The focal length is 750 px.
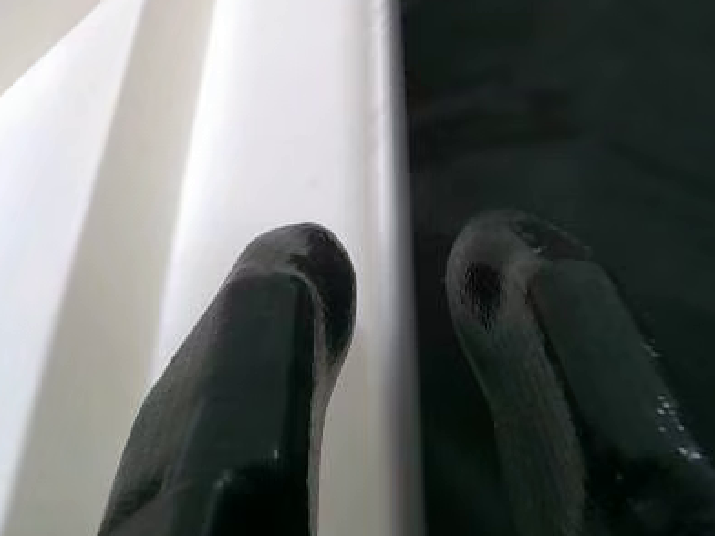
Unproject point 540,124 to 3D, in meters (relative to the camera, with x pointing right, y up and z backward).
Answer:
(0.038, 0.030, -0.151)

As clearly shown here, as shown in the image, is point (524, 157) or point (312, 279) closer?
point (312, 279)

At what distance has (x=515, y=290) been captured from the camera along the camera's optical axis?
0.078 metres

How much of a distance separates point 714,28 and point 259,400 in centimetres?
14.4

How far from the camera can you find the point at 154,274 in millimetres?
138

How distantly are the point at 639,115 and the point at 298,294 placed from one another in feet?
0.338

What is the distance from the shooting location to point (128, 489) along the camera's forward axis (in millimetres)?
63

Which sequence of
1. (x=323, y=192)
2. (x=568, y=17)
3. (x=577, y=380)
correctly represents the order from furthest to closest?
(x=568, y=17), (x=323, y=192), (x=577, y=380)

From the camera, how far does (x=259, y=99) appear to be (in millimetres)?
159

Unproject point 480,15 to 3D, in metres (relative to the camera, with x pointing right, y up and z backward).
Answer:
(0.029, 0.060, -0.172)

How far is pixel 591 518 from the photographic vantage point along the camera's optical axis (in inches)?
2.48

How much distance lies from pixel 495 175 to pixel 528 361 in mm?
76

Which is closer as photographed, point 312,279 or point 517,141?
point 312,279

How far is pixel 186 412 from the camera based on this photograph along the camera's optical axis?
64 millimetres

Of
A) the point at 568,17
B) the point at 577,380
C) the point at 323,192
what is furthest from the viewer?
the point at 568,17

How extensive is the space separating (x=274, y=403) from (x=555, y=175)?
9.7 cm

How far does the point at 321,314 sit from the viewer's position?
7.7 centimetres

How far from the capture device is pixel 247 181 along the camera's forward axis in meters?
0.146

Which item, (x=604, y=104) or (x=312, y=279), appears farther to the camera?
(x=604, y=104)

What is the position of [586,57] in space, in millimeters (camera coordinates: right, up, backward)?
(51, 47, -161)

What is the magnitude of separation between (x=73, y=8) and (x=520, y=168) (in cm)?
11.9

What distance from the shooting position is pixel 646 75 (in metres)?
0.156

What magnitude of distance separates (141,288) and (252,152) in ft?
0.119
